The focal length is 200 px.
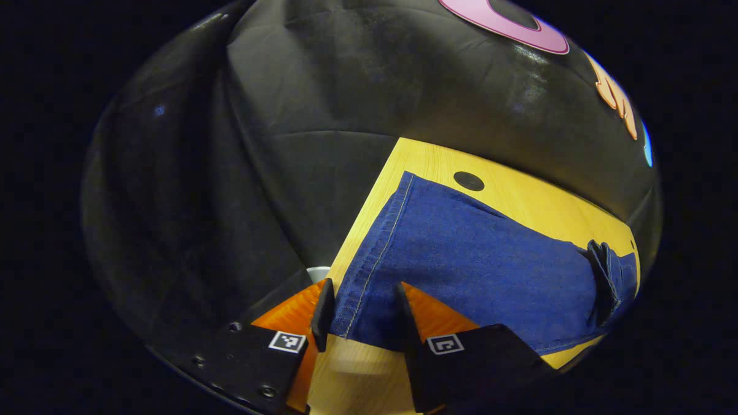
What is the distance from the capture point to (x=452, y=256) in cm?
15.9

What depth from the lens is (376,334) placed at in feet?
0.34

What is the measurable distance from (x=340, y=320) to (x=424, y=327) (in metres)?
0.06

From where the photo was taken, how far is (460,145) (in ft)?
0.99

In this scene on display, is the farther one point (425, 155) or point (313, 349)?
point (425, 155)

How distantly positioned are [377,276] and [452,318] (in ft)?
0.23

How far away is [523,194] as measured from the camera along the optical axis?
0.765 ft

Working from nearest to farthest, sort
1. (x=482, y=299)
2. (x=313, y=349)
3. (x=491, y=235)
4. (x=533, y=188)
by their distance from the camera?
1. (x=313, y=349)
2. (x=482, y=299)
3. (x=491, y=235)
4. (x=533, y=188)

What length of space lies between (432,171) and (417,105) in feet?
0.43

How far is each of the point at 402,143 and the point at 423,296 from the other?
277 mm

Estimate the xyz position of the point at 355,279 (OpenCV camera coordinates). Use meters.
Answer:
(-0.010, 0.060, 0.137)

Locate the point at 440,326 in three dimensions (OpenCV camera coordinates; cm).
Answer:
(3.4, 6.4, 7.2)

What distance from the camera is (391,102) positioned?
0.900 feet

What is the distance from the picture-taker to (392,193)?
21.4 centimetres

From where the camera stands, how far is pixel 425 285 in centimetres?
13.7

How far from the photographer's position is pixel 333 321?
4.23 inches

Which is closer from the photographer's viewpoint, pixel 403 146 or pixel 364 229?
pixel 364 229

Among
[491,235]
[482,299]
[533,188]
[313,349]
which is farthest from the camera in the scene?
[533,188]

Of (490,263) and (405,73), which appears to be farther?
(405,73)

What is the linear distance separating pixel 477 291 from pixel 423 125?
28.6cm

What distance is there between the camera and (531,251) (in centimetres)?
15.9

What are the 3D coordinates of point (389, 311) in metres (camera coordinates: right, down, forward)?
(0.014, 0.081, 0.117)
